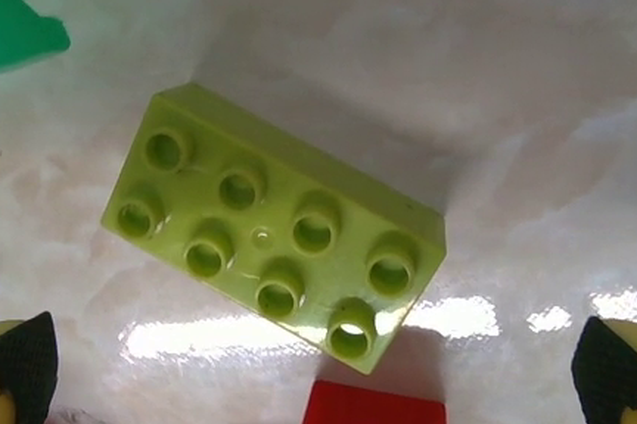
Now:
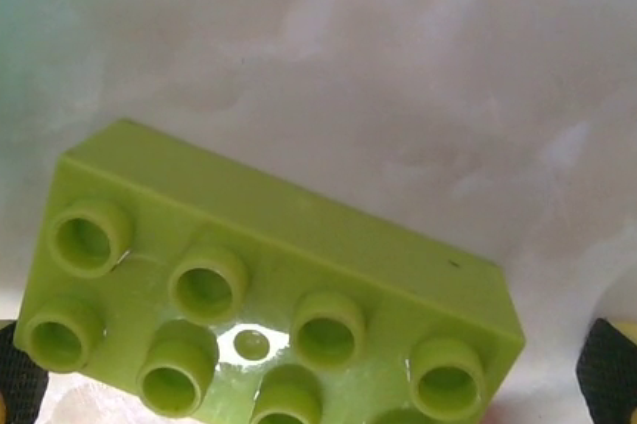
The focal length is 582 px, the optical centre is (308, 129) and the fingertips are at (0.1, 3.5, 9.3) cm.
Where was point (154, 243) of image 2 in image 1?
[207, 159]
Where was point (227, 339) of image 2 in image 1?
[247, 229]
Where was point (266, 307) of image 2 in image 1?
[275, 209]
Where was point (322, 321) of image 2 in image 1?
[311, 224]
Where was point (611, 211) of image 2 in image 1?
[535, 200]
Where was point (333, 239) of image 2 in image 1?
[329, 175]
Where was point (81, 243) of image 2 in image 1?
[159, 155]
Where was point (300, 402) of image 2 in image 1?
[290, 279]
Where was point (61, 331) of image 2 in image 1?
[138, 212]
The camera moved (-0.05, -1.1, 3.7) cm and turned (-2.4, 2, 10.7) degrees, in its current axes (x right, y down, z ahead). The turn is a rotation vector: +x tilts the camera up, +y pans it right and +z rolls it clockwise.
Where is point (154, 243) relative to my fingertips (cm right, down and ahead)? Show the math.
Same point in image 1: (207, 159)
Lens distortion: small
Without the rotation = (207, 159) rotated by (2.4, -2, -10.7) degrees = (191, 155)
Disparity in y = 155 - 243 = -88 px
Pixels from centre = 155 - 129 = 26 px
Depth = (focal length * move down - pixels from centre * move ahead) / disparity = (582 * (-1.1) - 26 * 3.7) / (-88) = (-640.2 - 96.2) / (-88) = -736.4 / (-88) = 8.4 cm
Right of the camera = (x - centre x) * depth / focal length = (154 - 308) * 8.4 / 582 = -2.2 cm
Down from the camera = (y - centre y) * depth / focal length = (243 - 129) * 8.4 / 582 = 1.6 cm
From the fingertips = (right, down, depth) - fingertips = (-2.2, 1.6, 8.4) - (0.1, 3.5, 9.3) = (-2.3, -1.9, -0.9) cm
Would closing now pinch that exact spot? no
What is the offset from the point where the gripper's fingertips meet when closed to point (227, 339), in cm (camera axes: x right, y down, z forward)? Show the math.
Same point in image 1: (247, 229)
Lens distortion: small
Without the rotation = (247, 229) rotated by (2.4, -2, -10.7) degrees = (244, 216)
Disparity in y = 216 - 339 = -123 px
Pixels from centre = 216 - 129 = 87 px
Depth = (focal length * move down - pixels from centre * move ahead) / disparity = (582 * (-1.1) - 87 * 3.7) / (-123) = (-640.2 - 321.9) / (-123) = -962.1 / (-123) = 7.8 cm
Right of the camera = (x - centre x) * depth / focal length = (227 - 308) * 7.8 / 582 = -1.1 cm
Down from the camera = (y - centre y) * depth / focal length = (339 - 129) * 7.8 / 582 = 2.8 cm
From the fingertips = (right, down, depth) - fingertips = (-1.1, 2.8, 7.8) - (0.1, 3.5, 9.3) = (-1.2, -0.7, -1.5) cm
Would closing now pinch that exact spot? maybe
